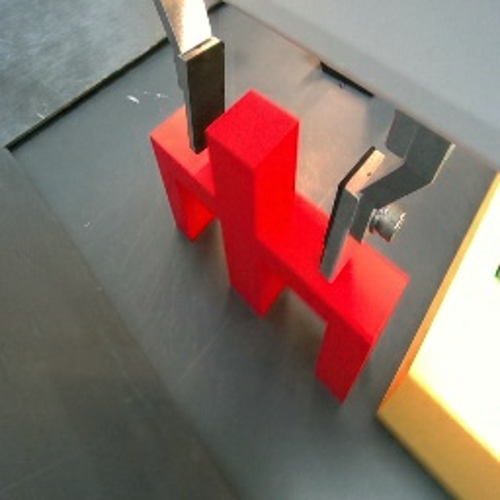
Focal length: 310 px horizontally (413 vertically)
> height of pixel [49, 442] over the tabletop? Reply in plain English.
Its height is 5.7 centimetres.
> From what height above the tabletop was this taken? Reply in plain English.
The camera is at 18.4 centimetres.
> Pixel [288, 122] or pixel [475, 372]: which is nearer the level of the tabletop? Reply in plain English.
It's pixel [475, 372].
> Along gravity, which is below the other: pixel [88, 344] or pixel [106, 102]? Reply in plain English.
It's pixel [106, 102].
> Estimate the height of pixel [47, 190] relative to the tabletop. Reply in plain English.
It's 0.0 centimetres up.
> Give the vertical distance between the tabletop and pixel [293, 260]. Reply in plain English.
Its height is 6.6 centimetres.
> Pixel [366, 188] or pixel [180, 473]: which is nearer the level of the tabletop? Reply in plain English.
Pixel [180, 473] is lower.
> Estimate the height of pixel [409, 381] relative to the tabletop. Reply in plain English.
It's 5.0 centimetres up.
